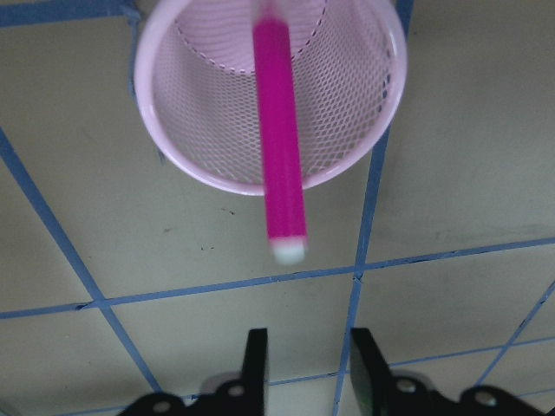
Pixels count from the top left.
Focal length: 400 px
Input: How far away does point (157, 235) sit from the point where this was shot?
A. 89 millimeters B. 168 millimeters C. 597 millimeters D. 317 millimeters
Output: D
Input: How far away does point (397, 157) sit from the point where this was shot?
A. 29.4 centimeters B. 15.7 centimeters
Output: A
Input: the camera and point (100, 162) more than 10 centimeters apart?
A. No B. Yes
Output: B
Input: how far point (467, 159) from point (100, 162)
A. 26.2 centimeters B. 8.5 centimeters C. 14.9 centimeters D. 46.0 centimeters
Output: A
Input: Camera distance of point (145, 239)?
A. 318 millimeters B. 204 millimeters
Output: A
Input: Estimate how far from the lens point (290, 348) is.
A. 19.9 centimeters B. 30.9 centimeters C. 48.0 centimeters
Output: C
